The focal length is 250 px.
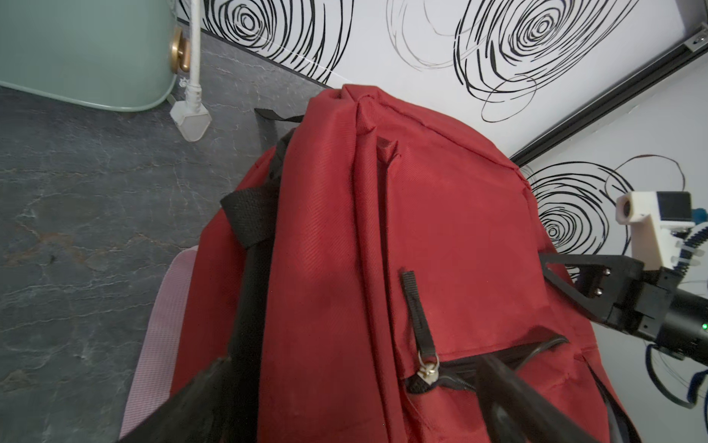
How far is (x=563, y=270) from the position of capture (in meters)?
0.286

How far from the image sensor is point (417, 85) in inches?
20.01

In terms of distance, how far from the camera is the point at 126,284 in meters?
0.190

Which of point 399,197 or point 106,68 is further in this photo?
point 106,68

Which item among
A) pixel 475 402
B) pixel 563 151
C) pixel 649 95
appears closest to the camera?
pixel 475 402

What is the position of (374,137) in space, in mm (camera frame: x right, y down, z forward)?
(13, -49, 161)

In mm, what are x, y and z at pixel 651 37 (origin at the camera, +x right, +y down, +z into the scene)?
(588, -341, 504)

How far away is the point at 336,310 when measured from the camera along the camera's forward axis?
10.9cm

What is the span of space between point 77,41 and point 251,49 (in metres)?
0.264

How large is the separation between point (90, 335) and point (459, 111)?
2.189 ft

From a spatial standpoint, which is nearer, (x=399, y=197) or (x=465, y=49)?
(x=399, y=197)

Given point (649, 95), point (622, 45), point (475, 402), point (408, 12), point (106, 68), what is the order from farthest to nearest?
point (649, 95), point (622, 45), point (408, 12), point (106, 68), point (475, 402)

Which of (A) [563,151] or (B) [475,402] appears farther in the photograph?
(A) [563,151]

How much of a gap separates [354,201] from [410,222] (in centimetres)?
5.2

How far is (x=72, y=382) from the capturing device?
15.6 centimetres

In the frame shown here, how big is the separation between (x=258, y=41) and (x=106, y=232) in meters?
0.334

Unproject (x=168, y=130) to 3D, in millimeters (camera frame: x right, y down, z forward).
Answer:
(-187, -86, 255)

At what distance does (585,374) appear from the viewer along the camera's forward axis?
23.3 cm

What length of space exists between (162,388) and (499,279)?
10.66 inches

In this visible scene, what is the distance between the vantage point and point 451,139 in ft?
0.783

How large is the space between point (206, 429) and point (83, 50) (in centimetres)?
24.7

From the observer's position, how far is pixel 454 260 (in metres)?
0.194

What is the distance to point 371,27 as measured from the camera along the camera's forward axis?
40.7 centimetres
